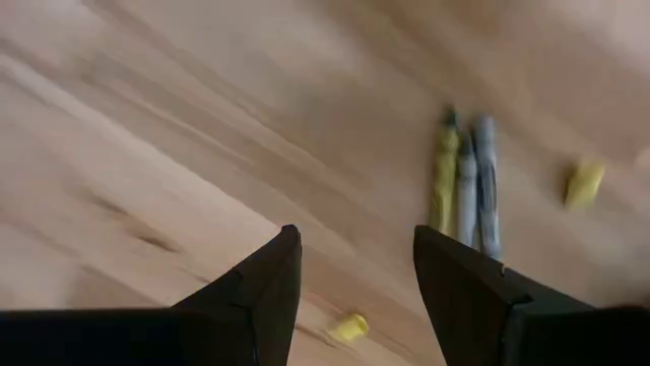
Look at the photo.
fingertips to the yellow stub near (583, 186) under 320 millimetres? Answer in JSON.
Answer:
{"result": true}
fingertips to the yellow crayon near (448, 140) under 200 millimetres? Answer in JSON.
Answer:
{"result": true}
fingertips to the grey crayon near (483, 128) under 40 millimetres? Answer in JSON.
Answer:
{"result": false}
